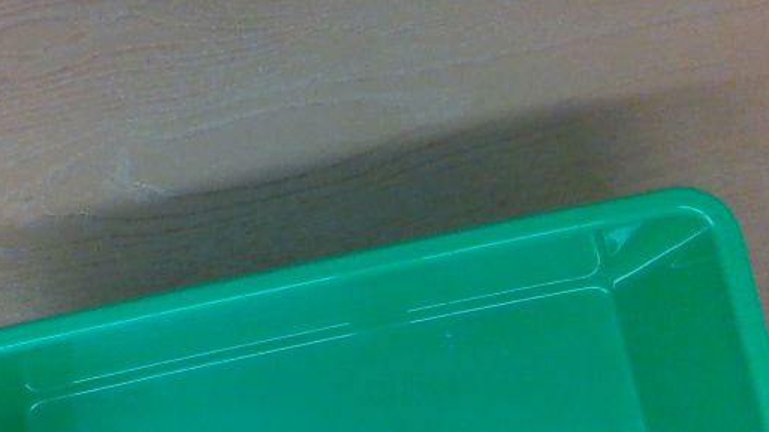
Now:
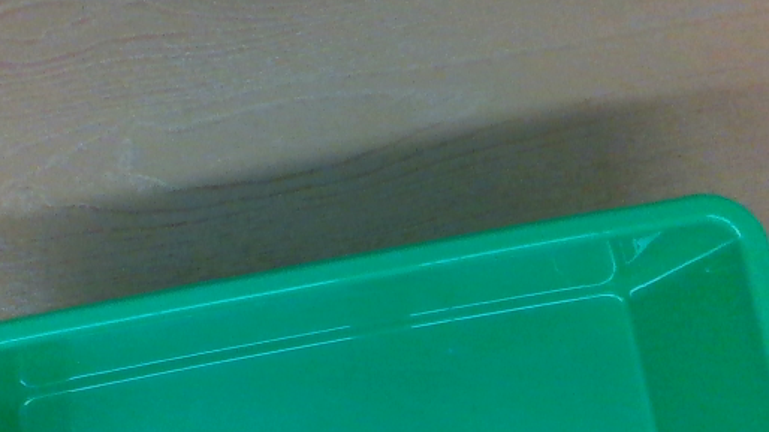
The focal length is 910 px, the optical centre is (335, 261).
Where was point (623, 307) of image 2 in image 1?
[608, 298]
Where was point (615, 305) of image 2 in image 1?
[601, 297]
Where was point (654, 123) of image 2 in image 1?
[634, 120]
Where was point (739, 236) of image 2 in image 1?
[712, 225]
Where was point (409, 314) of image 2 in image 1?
[402, 311]
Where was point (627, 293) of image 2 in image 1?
[611, 285]
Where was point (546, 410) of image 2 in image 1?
[537, 400]
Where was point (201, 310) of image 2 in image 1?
[201, 310]
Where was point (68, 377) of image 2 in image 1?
[72, 381]
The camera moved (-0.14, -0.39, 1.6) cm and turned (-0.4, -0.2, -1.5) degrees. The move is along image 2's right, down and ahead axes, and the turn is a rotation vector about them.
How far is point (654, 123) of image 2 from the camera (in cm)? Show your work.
Same point in image 1: (634, 120)
Lens distortion: small
With the camera's turn undone = (634, 120) rotated by (0.4, 0.2, 1.5) degrees = (642, 121)
Shift in x = 642 - 654 = -12 px
Pixels from centre = 642 - 335 = 307 px
Depth = (focal length * move right - pixels from centre * move ahead) / shift = (910 * (-0.14) - 307 * 1.6) / (-12) = (-127.4 - 491.2) / (-12) = -618.6 / (-12) = 51.6 cm
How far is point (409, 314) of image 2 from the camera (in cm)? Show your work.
Same point in image 1: (402, 311)
Lens distortion: small
With the camera's turn undone = (402, 311) rotated by (0.4, 0.2, 1.5) degrees = (404, 306)
Shift in y = 306 - 314 = -8 px, too small to triangulate
Depth by eye ≈ 49.7 cm
